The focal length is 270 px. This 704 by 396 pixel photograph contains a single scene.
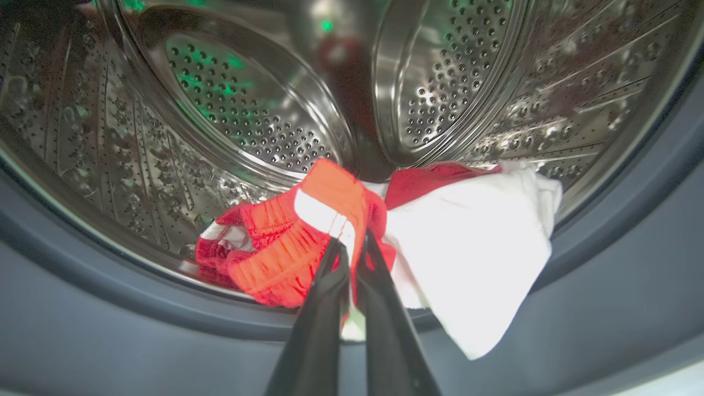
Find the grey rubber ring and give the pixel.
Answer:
(83,308)

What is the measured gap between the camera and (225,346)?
18.1cm

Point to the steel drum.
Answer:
(247,110)

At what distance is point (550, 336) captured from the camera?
132 mm

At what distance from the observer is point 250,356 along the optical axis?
0.178 m

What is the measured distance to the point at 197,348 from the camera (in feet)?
0.575

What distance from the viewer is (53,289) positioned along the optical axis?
0.136 m

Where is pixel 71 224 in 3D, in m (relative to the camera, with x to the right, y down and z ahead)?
(-0.172, 0.020, 0.159)

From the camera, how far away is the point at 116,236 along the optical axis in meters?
0.184

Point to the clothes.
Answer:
(274, 253)

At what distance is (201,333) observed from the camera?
18.2cm

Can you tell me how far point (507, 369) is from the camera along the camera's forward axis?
5.65 inches

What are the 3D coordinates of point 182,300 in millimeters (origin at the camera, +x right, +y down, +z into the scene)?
(-119, 77, 189)
